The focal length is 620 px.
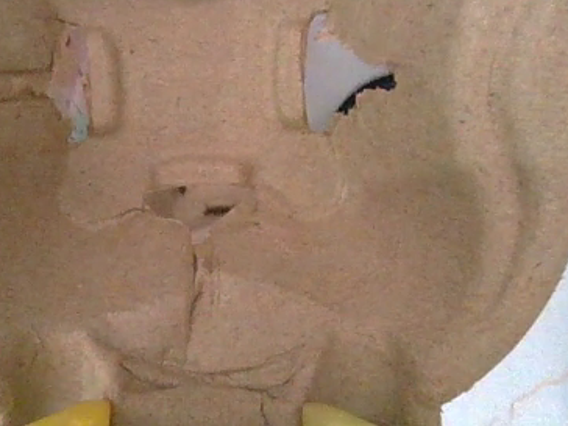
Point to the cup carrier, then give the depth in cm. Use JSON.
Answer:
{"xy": [202, 108], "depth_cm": 11.4}

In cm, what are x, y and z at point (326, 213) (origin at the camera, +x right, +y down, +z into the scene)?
(0.7, 0.0, 11.3)

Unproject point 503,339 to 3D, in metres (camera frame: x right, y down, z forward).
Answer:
(0.031, 0.018, 0.092)

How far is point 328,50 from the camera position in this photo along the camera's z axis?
11.3 centimetres

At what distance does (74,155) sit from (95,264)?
22 millimetres

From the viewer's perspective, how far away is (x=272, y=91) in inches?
4.53

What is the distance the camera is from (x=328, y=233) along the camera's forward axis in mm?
111

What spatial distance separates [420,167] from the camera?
96mm

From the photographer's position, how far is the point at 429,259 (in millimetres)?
98

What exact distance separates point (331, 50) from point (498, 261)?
0.048 m

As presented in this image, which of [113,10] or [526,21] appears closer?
[526,21]

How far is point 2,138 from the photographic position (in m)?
0.091

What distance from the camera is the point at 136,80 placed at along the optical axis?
111mm

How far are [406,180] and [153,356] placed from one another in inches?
1.92

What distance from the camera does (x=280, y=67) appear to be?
0.374ft

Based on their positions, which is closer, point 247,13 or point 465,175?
point 465,175

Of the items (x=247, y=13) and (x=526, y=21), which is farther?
(x=247, y=13)

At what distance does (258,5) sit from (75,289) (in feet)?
0.197
